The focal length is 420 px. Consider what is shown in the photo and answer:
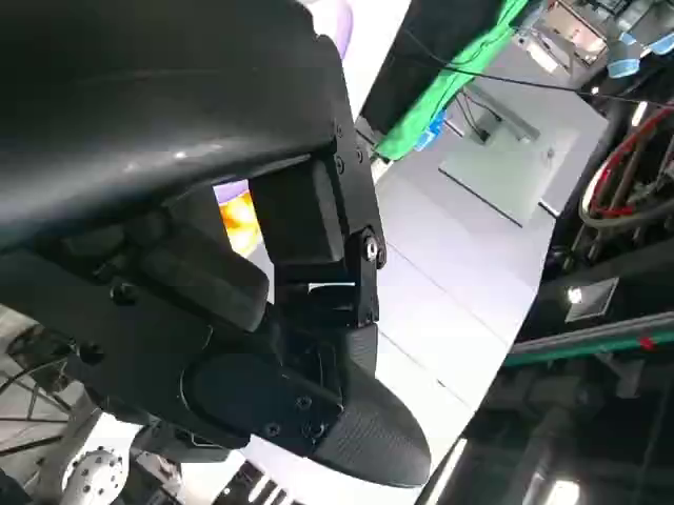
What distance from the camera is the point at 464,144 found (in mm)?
1447

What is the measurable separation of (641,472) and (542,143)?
90.80 inches

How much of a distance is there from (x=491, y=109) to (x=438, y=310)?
3.042 feet

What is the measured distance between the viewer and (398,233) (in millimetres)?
2022

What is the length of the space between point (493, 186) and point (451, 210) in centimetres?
75.8

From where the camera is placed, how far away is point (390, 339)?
183.9cm

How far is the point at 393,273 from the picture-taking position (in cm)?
194.8

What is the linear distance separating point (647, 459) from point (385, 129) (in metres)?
2.82

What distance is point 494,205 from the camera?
138.5 centimetres

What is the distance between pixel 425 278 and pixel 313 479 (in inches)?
39.41

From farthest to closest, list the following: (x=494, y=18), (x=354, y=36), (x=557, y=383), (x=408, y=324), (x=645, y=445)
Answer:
1. (x=557, y=383)
2. (x=645, y=445)
3. (x=408, y=324)
4. (x=494, y=18)
5. (x=354, y=36)

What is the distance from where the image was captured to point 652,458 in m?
2.52

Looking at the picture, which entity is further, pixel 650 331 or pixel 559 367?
pixel 559 367

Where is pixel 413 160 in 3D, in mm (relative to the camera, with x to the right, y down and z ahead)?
(371, -494, 2181)

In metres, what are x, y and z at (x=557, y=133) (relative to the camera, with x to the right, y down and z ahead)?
(0.789, -0.447, 1.511)

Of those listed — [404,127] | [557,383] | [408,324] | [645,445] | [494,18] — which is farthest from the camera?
[557,383]

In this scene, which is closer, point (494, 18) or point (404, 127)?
point (494, 18)

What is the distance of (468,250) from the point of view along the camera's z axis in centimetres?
211.8

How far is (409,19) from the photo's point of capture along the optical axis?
2.577 feet

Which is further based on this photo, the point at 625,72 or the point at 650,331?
the point at 650,331

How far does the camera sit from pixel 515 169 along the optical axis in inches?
56.59

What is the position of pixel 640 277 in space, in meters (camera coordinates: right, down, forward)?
(2.372, 0.185, 3.264)

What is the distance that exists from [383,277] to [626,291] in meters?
2.66
